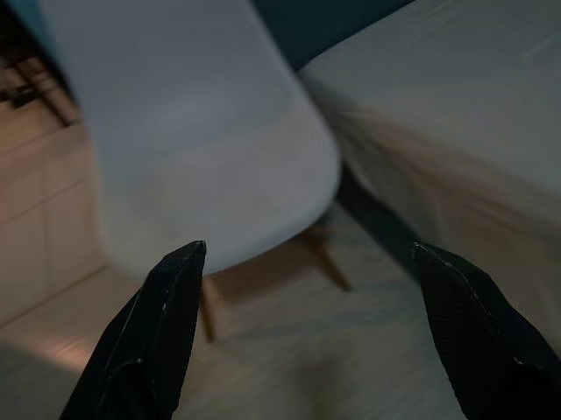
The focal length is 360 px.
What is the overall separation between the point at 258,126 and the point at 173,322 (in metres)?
0.69

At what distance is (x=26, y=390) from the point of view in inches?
36.24

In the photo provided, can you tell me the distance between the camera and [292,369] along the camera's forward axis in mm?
816

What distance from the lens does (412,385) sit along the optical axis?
752mm

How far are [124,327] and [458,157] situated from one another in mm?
511

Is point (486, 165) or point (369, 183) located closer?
point (486, 165)

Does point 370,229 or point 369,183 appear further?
point 370,229

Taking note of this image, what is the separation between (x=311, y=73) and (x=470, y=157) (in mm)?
433

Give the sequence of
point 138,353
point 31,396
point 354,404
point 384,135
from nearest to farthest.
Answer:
point 138,353 → point 384,135 → point 354,404 → point 31,396

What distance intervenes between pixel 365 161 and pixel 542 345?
60.3cm

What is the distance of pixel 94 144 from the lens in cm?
75.1

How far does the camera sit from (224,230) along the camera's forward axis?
0.58 m

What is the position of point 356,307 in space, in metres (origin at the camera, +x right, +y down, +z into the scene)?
(0.186, 0.243, 0.868)

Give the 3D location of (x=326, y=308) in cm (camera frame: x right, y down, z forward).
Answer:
(11.6, 25.0, 88.7)

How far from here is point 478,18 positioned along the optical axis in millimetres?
795

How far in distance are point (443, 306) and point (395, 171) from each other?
52.1 cm

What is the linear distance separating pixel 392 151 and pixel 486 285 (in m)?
0.52

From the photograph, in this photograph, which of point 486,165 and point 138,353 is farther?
point 486,165

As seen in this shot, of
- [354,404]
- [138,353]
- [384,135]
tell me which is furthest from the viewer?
[354,404]

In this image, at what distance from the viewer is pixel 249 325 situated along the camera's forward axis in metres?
0.91

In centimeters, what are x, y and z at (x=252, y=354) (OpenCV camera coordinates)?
(-6.6, 35.3, 85.7)

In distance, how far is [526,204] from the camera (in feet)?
1.37

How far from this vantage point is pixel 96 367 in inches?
2.58
